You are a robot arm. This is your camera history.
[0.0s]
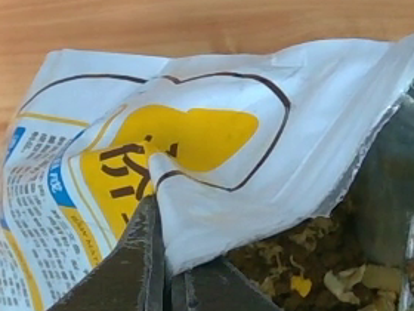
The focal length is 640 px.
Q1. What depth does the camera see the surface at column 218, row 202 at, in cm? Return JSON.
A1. {"result_cm": 11.8}

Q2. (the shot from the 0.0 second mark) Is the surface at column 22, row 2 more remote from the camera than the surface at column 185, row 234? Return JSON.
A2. {"result": true}

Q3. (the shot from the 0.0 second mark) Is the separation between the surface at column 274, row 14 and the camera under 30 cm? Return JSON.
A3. {"result": false}

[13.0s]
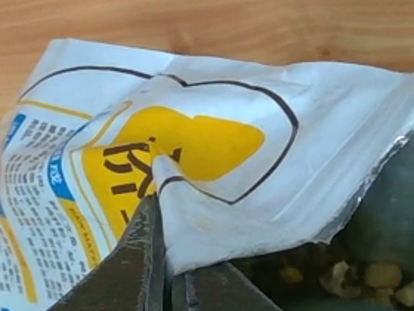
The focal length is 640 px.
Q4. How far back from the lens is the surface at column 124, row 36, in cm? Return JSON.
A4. {"result_cm": 42.7}

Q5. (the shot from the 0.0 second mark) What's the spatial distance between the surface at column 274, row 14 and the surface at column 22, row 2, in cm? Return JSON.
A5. {"result_cm": 17.4}

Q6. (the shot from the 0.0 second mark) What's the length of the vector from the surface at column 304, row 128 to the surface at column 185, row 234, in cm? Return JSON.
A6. {"result_cm": 3.4}

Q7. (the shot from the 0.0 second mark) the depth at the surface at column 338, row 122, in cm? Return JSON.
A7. {"result_cm": 12.6}

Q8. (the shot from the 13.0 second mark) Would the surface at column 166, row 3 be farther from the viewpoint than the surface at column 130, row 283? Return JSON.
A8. {"result": true}

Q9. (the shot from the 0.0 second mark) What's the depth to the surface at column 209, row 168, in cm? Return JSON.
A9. {"result_cm": 13.0}

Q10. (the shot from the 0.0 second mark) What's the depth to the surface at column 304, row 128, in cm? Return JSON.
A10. {"result_cm": 12.7}

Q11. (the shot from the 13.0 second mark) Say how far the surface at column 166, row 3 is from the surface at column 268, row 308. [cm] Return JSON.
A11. {"result_cm": 35.6}

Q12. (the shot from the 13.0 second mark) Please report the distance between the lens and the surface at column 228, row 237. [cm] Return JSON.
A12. {"result_cm": 11.6}

